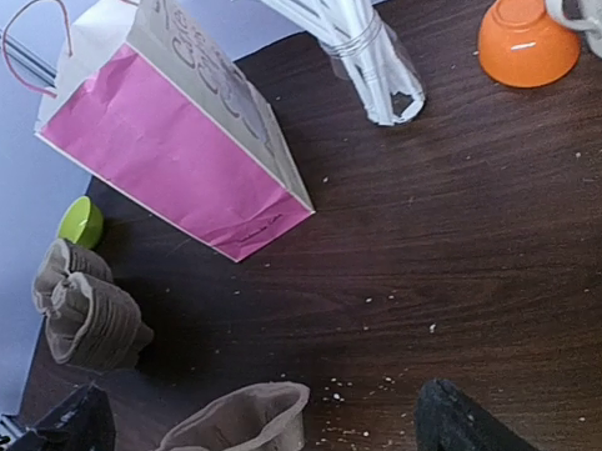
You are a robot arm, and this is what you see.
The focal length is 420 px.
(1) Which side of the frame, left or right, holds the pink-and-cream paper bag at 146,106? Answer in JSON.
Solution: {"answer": "left"}
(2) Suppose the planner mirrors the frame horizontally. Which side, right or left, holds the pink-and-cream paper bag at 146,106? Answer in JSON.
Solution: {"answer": "right"}
